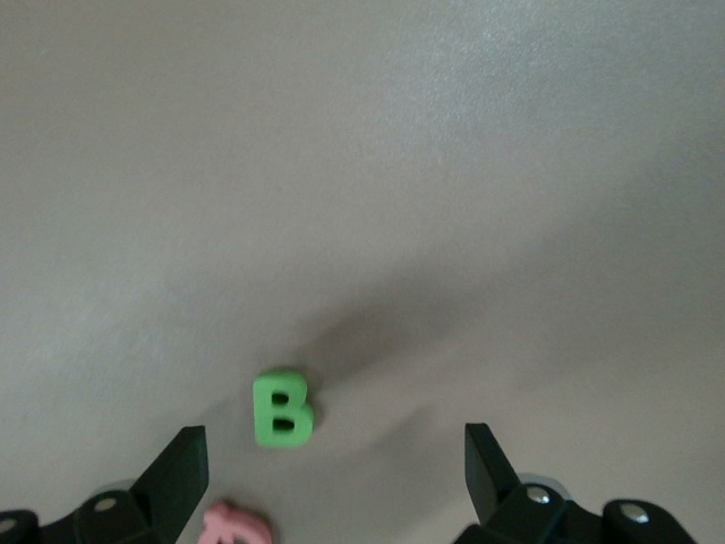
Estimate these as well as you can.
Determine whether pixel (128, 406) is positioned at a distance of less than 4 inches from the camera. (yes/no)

No.

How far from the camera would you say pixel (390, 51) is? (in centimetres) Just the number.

17.0

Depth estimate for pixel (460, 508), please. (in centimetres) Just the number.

19.8

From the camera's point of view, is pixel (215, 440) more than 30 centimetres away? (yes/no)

No.

